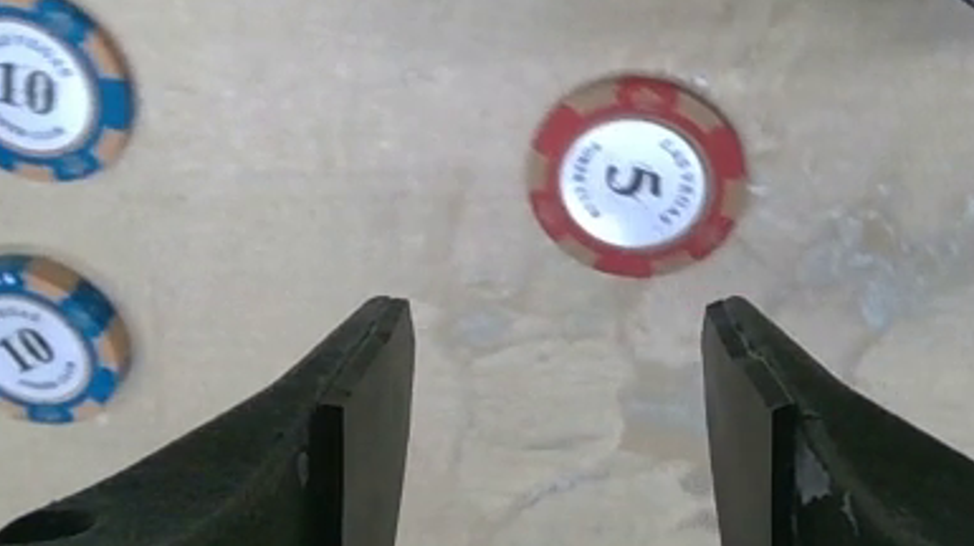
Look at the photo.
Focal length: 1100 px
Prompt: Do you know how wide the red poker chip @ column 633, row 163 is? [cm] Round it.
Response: ~4 cm

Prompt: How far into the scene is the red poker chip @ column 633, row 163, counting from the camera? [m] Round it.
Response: ~0.20 m

